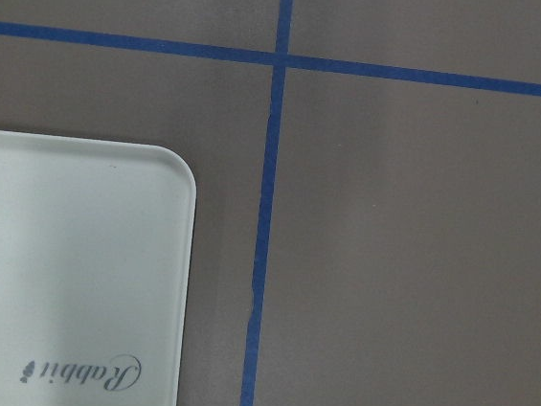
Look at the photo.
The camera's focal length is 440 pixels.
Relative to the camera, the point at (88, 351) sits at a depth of 334 mm.
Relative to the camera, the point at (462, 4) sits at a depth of 362 mm.
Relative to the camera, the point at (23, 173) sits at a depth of 331 mm.
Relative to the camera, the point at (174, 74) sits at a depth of 343 mm.
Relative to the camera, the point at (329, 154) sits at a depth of 352 mm.
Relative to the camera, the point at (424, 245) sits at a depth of 358 mm.
